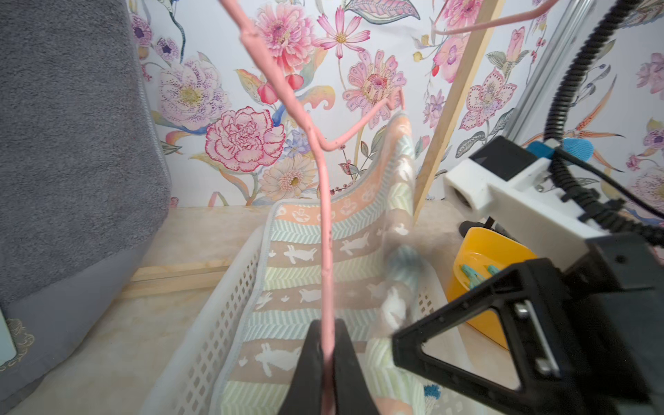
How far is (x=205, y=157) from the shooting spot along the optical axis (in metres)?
0.48

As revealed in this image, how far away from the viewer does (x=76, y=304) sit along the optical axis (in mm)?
257

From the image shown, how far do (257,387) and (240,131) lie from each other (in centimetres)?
41.3

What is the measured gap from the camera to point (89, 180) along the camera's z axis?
0.26 metres

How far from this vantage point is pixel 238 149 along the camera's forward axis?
1.609 feet

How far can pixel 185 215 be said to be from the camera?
0.49 m

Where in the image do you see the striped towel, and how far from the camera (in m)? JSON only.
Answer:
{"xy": [305, 251], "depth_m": 0.307}

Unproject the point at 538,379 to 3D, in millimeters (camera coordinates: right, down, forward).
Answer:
(86, 68, 96)

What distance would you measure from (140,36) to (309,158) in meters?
0.34

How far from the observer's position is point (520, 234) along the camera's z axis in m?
0.15

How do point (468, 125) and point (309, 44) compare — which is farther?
point (468, 125)

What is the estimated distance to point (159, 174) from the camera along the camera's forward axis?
0.33 metres

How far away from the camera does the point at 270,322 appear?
24.4 cm

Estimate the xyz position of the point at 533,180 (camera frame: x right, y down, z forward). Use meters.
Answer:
(0.126, -0.013, 0.143)

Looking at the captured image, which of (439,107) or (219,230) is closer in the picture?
(219,230)

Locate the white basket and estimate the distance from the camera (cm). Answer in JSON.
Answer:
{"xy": [222, 305], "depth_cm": 23.6}

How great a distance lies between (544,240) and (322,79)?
0.45m

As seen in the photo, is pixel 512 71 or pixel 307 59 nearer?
pixel 307 59

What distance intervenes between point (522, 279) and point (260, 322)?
9.00 inches
